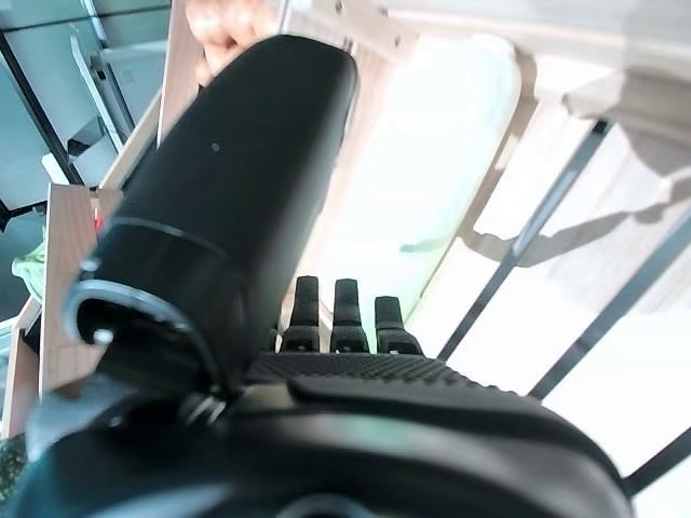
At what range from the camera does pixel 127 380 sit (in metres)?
0.049

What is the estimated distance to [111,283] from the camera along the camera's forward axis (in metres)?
0.049

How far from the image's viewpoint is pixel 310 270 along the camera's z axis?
471 mm

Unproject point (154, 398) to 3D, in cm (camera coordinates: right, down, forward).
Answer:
(-2.4, 2.1, 4.9)

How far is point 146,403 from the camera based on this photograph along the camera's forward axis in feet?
0.161

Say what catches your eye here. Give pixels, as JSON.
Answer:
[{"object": "pale cabbage", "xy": [416, 206]}]

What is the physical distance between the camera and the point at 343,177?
40.8 cm

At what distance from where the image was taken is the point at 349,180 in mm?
409

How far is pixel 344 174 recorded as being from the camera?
0.406 metres

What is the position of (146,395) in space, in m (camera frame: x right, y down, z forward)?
(-0.025, 0.020, 0.049)

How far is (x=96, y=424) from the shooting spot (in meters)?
0.050
